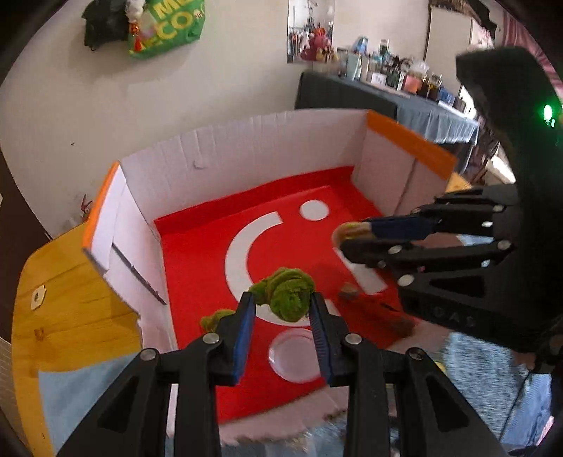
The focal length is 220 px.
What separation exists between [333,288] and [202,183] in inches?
6.57

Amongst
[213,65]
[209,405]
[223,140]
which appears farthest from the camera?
[213,65]

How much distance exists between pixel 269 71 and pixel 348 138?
0.959m

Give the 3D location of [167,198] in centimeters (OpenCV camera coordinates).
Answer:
(-12.0, -4.4, 20.5)

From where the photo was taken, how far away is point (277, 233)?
0.234 m

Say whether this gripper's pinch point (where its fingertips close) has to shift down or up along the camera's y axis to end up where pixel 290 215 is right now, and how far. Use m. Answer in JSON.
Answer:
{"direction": "up", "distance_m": 0.063}

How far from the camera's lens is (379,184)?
24.8 centimetres

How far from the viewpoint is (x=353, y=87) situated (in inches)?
28.77

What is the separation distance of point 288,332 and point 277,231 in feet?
0.362

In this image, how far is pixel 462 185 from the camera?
340 mm

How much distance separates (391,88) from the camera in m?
0.820

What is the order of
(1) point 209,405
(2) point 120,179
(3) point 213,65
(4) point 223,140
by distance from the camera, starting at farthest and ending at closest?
(3) point 213,65 → (4) point 223,140 → (2) point 120,179 → (1) point 209,405

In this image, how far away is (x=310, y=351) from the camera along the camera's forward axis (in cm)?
15.3

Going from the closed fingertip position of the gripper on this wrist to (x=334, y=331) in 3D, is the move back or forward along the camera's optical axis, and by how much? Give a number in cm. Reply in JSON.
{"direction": "back", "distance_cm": 4.7}

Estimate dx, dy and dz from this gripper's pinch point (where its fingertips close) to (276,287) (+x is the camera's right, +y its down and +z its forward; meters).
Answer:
(-0.002, -0.008, -0.012)

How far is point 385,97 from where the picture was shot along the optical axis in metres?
0.637

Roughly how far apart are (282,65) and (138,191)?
107.8cm

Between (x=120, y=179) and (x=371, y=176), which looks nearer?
(x=120, y=179)

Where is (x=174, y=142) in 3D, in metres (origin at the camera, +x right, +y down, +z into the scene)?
(-0.100, -0.092, 0.171)

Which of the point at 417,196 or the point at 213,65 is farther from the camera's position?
the point at 213,65

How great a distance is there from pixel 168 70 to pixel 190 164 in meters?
0.909

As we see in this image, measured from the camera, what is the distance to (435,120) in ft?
2.251

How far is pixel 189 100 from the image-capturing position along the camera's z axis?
80.4 centimetres

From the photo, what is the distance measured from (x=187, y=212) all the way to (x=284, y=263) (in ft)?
0.392

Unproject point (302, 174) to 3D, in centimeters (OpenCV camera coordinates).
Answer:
(2.7, -7.7, 24.9)

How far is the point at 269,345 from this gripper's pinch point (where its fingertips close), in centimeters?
5.7
